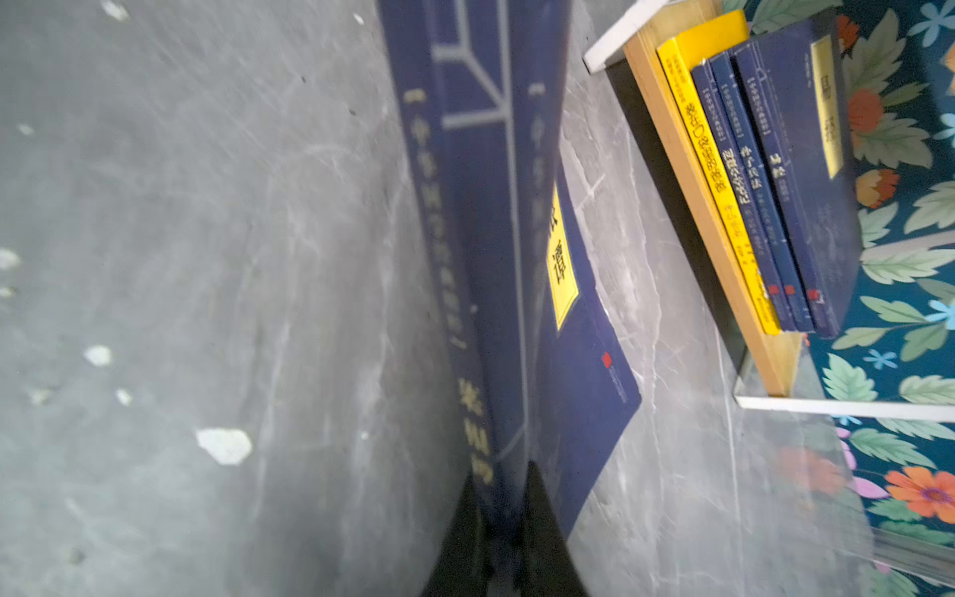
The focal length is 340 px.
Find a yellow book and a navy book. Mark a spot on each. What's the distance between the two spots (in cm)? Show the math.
Yellow book: pixel (698, 44), depth ≈ 22.0 cm
Navy book: pixel (704, 81), depth ≈ 20.6 cm
Offset across the image ≈ 3.1 cm
Depth offset = 22.0 - 20.6 = 1.4 cm
Total distance = √(offset across the image² + depth offset²) = √(3.1² + 1.4²) = 3.4 cm
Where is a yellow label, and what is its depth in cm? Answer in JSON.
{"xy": [823, 75], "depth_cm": 24.3}
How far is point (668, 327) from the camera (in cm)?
24.5
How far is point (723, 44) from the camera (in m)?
0.24
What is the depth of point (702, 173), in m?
0.23
